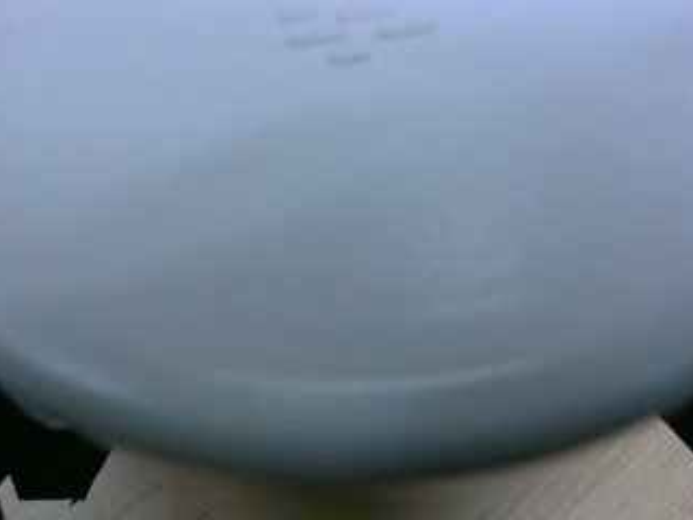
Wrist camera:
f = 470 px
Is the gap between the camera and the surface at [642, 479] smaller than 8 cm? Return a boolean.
False
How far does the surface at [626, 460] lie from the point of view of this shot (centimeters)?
Looks like 14.5 cm.
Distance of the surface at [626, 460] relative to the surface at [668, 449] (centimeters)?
Close to 1.5 cm.
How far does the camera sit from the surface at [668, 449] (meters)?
Its depth is about 0.148 m.
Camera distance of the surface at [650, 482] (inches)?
Roughly 5.6 in.
